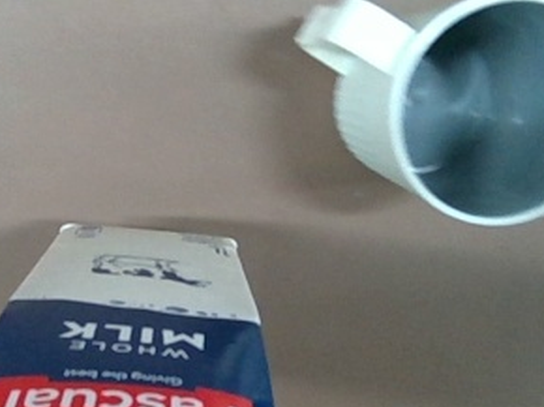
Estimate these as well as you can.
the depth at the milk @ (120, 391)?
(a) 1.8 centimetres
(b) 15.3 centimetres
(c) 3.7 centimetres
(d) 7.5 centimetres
(b) 15.3 centimetres
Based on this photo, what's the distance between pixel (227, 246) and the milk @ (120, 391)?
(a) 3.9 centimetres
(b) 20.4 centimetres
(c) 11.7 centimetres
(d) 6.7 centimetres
(c) 11.7 centimetres
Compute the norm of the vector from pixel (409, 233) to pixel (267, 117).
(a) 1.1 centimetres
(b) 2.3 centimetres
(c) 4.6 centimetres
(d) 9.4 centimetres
(d) 9.4 centimetres
